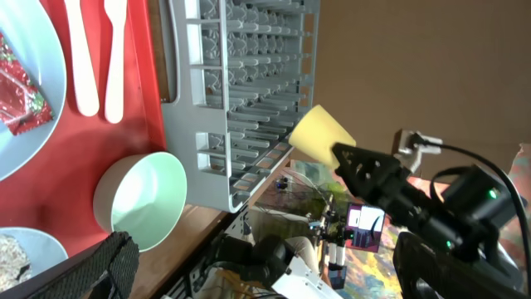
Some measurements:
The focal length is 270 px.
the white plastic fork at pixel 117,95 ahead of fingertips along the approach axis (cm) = 21.9
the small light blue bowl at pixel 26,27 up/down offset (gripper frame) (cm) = up 6.6
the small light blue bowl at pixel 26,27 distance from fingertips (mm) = 253
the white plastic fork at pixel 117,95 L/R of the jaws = left
